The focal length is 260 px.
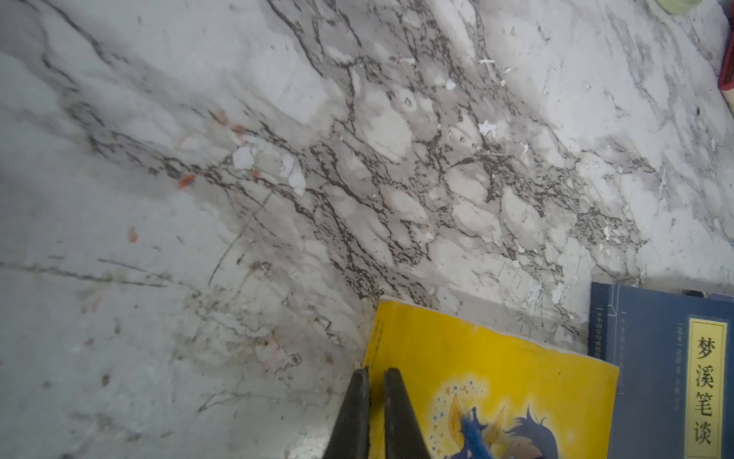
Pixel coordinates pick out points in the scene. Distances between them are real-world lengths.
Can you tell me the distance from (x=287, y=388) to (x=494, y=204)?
12.4 centimetres

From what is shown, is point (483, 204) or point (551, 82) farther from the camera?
point (551, 82)

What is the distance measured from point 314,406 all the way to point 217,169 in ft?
0.288

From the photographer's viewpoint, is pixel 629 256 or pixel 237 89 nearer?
pixel 237 89

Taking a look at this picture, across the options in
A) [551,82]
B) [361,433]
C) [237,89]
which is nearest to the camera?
[361,433]

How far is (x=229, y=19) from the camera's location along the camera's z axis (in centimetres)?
9.0

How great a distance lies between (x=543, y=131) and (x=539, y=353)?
4.56 inches

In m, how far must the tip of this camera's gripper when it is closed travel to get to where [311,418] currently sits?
0.027

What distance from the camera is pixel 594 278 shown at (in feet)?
0.547

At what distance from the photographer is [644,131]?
194mm

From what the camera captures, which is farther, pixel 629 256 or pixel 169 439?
pixel 629 256

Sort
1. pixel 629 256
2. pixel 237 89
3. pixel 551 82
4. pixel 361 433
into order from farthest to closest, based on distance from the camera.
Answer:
pixel 629 256 > pixel 551 82 > pixel 237 89 > pixel 361 433

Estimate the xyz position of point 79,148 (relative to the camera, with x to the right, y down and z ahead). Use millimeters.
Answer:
(-84, -23, 75)

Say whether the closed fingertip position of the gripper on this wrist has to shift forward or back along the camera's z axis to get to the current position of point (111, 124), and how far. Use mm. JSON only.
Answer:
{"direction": "back", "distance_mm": 18}

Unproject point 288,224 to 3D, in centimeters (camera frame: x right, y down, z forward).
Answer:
(-3.0, -0.3, 9.6)

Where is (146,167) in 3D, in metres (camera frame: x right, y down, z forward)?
(-0.069, -0.019, 0.080)

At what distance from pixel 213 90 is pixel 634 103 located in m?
0.272

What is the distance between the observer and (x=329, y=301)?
0.101m

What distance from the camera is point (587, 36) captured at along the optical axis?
0.555 feet

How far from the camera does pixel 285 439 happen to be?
0.307 ft

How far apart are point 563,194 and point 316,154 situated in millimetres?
149

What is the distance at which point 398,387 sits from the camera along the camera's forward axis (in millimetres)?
83

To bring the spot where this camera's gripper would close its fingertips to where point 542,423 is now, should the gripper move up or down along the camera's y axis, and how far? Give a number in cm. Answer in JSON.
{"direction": "down", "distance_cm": 3.7}

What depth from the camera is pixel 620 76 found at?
0.183 m

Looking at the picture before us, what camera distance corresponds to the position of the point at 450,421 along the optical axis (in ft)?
0.354

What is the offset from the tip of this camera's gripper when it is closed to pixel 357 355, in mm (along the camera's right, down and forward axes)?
(-5, -4, 10)

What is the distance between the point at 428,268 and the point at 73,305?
121 mm
